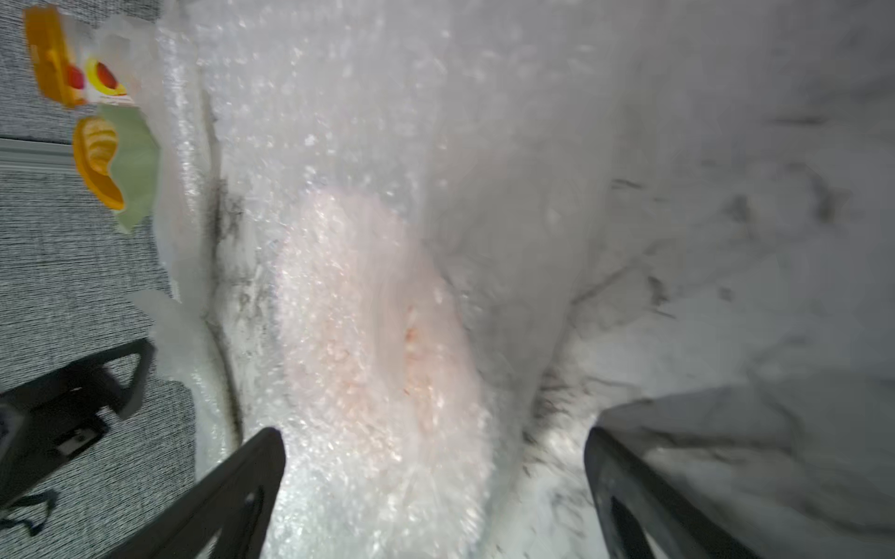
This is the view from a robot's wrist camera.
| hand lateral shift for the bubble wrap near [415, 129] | Left: 0.01 metres |
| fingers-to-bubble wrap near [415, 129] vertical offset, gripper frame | Up: 0.08 metres |
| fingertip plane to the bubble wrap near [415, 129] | 0.07 metres |
